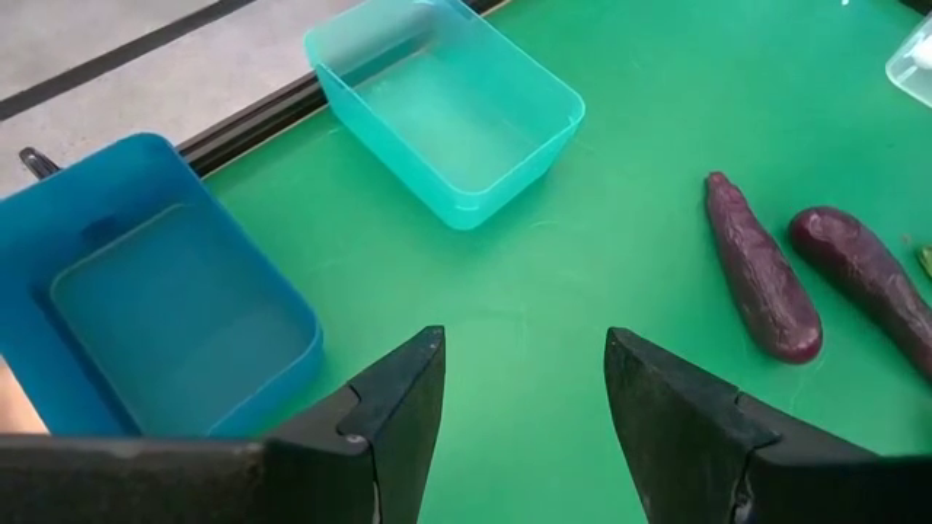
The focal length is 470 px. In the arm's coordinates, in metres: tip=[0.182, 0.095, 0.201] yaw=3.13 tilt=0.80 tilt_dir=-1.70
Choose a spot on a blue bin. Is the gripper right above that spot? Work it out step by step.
Blue bin: at (160, 329)
Spot straight below the gripper: (448, 438)
Offset right in the picture ≈ -0.184 m
Offset up in the picture ≈ 0.062 m
Picture right, in the arm's axes = (cos(yaw), sin(yaw)) = (cos(3.13), sin(3.13)) = (-1.000, 0.012)
Picture up, in the arm's axes = (-sin(yaw), cos(yaw)) = (-0.012, -1.000)
Move = offset right × picture right + offset up × picture up = -0.184 × (-1.000, 0.012) + 0.062 × (-0.012, -1.000) = (0.183, -0.064) m
Target = tip + move = (0.182, 0.095) + (0.183, -0.064) = (0.365, 0.031) m
Length of the move = √(0.183² + (-0.064)²) = 0.194 m
Lined up (within 0.02 m)? 0.194 ≥ 0.02, so no
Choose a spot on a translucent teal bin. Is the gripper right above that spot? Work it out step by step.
Translucent teal bin: at (460, 111)
Spot straight below the gripper: (448, 438)
Offset right in the picture ≈ 0.006 m
Offset up in the picture ≈ 0.260 m
Picture right, in the arm's axes = (cos(yaw), sin(yaw)) = (cos(3.13), sin(3.13)) = (-1.000, 0.012)
Picture up, in the arm's axes = (-sin(yaw), cos(yaw)) = (-0.012, -1.000)
Move = offset right × picture right + offset up × picture up = 0.006 × (-1.000, 0.012) + 0.260 × (-0.012, -1.000) = (-0.009, -0.260) m
Target = tip + move = (0.182, 0.095) + (-0.009, -0.260) = (0.173, -0.165) m
Length of the move = √((-0.009)² + (-0.260)²) = 0.260 m
Lined up (within 0.02 m)? 0.260 ≥ 0.02, so no
